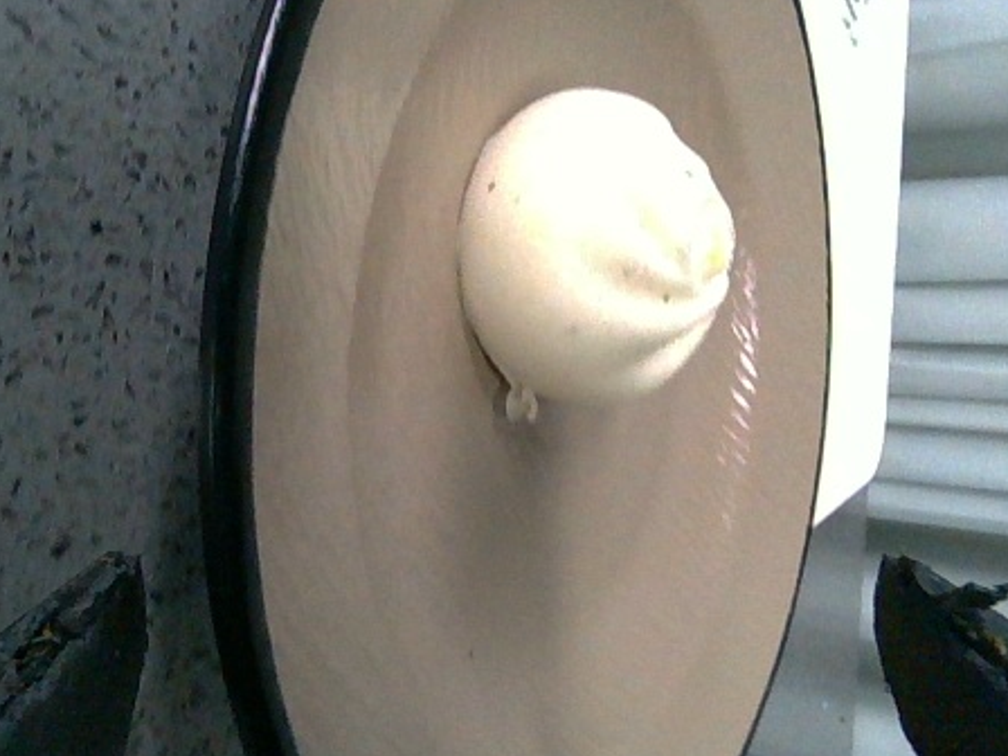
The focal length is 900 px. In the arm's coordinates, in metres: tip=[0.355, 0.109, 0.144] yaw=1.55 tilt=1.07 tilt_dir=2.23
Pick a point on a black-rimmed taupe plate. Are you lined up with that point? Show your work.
Black-rimmed taupe plate: pixel (500, 635)
Spot straight below the gripper: (347, 565)
Gap right in the picture ≈ 0.069 m
Gap up in the picture ≈ -0.023 m
Picture right, in the arm's axes = (cos(yaw), sin(yaw)) = (cos(1.55), sin(1.55)) = (0.021, 1.000)
Picture up, in the arm's axes = (-sin(yaw), cos(yaw)) = (-1.000, 0.021)
Move = gap right × picture right + gap up × picture up = 0.069 × (0.021, 1.000) + (-0.023) × (-1.000, 0.021) = (0.024, 0.069) m
New position = tip + move = (0.355, 0.109) + (0.024, 0.069) = (0.379, 0.178) m
Length of the move = √(0.024² + 0.069²) = 0.073 m
Lined up (within 0.02 m)? 0.073 ≥ 0.02, so no
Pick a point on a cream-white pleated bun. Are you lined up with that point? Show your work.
Cream-white pleated bun: pixel (595, 226)
Spot straight below the gripper: (347, 565)
Gap right in the picture ≈ 0.043 m
Gap up in the picture ≈ 0.051 m
Picture right, in the arm's axes = (cos(yaw), sin(yaw)) = (cos(1.55), sin(1.55)) = (0.021, 1.000)
Picture up, in the arm's axes = (-sin(yaw), cos(yaw)) = (-1.000, 0.021)
Move = gap right × picture right + gap up × picture up = 0.043 × (0.021, 1.000) + 0.051 × (-1.000, 0.021) = (-0.050, 0.044) m
New position = tip + move = (0.355, 0.109) + (-0.050, 0.044) = (0.305, 0.153) m
Length of the move = √((-0.050)² + 0.044²) = 0.067 m
Lined up (within 0.02 m)? 0.067 ≥ 0.02, so no
